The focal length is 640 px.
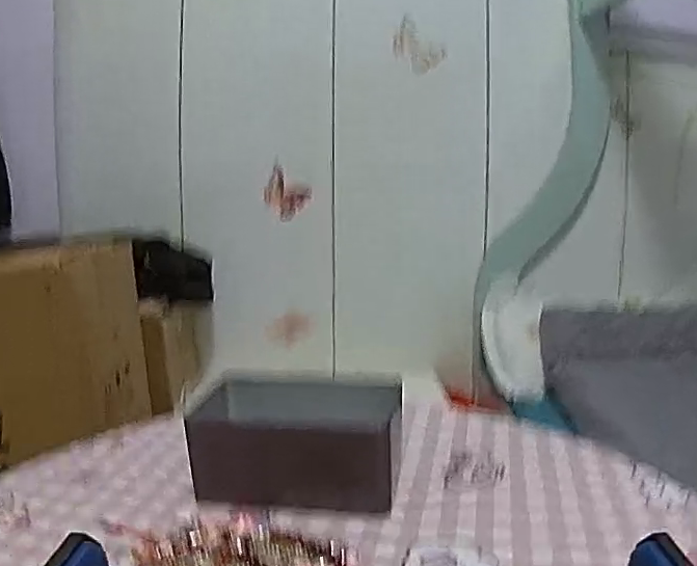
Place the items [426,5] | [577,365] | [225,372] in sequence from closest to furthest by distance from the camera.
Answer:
[577,365] → [426,5] → [225,372]

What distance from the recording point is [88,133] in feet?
5.216

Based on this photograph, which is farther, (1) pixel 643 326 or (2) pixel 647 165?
(2) pixel 647 165

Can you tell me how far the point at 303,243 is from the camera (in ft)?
5.413

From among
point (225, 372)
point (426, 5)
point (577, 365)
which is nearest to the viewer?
point (577, 365)

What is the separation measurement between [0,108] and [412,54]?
3.544 ft

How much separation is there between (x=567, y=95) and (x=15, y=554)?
63.62 inches

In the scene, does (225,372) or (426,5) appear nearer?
(426,5)

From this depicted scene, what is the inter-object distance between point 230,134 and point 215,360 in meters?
0.599

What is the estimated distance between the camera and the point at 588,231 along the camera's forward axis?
5.371 ft

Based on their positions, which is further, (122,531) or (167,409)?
(167,409)

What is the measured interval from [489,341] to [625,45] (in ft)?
2.936

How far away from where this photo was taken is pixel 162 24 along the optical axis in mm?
1550

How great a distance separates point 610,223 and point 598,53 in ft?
1.518

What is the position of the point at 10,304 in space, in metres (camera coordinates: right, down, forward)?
(-0.541, 0.023, 0.932)

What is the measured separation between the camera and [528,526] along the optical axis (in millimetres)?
384

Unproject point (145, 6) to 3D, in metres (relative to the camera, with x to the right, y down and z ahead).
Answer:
(-0.533, -0.743, 1.539)

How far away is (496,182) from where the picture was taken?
162.6 cm

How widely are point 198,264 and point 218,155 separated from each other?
308mm

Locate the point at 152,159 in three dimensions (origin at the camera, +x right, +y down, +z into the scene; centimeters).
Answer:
(-50.9, -33.0, 160.8)

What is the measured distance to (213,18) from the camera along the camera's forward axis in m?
1.551

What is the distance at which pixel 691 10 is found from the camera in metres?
1.492

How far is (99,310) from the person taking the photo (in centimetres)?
105.4
